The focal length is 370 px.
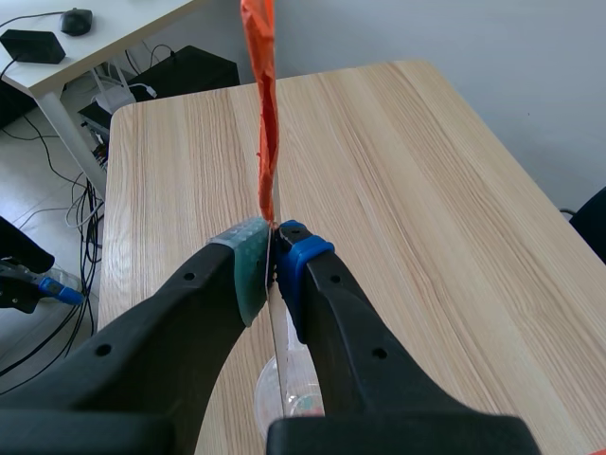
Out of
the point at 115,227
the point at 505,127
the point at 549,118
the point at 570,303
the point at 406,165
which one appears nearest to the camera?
the point at 570,303

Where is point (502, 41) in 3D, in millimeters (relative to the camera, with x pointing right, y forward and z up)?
(487, 923, 465)

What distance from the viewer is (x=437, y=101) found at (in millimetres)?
656

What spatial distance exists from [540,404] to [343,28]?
126.6cm

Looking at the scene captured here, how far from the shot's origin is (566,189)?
102.5 centimetres

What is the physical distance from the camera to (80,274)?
1428mm

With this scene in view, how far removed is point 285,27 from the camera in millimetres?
1504

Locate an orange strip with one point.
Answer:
[268,102]

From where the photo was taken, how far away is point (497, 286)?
44.1 centimetres

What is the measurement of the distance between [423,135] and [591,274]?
0.304 m

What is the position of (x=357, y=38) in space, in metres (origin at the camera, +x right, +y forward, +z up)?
(0.166, 1.262, 0.642)

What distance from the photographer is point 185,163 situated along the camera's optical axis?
1.851 ft

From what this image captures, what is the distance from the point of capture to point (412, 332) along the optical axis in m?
0.408

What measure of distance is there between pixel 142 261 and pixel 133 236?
0.143ft

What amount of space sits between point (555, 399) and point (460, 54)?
94.3 cm

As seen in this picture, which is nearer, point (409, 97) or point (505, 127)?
point (409, 97)

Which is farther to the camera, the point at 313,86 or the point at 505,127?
the point at 505,127

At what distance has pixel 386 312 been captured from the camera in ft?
1.384
